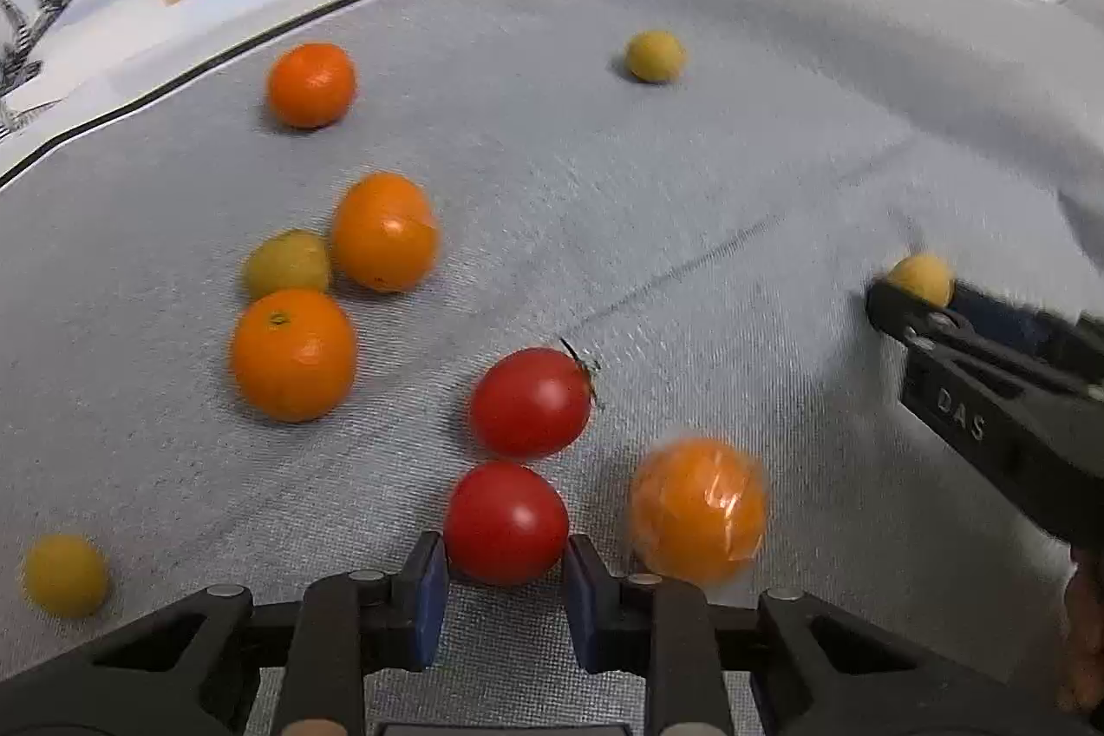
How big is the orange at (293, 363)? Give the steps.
Physical size ≈ 3.8 cm
Endpoints: (293, 289), (293, 421)
Size in pixels = 421 - 289 = 132 px
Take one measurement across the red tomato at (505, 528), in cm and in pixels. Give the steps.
Physical size ≈ 2.8 cm
Endpoints: (493, 583), (519, 466)
Size in pixels = √((519 - 493)² + (583 - 466)²) = 120 px
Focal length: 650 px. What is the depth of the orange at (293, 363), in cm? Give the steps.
Distance from the camera = focal length · physical size / size in pixels = 650 · 3.8 / 132 = 18.7 cm
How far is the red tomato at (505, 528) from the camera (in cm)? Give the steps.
Distance from the camera = focal length · physical size / size in pixels = 650 · 2.8 / 120 = 15.2 cm
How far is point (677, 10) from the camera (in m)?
0.289
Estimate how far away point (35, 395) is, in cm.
18.3
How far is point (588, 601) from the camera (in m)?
0.107
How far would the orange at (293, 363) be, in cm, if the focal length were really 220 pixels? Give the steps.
Distance from the camera = focal length · physical size / size in pixels = 220 · 3.8 / 132 = 6.3 cm
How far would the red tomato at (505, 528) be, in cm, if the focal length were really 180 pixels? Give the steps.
Distance from the camera = focal length · physical size / size in pixels = 180 · 2.8 / 120 = 4.2 cm
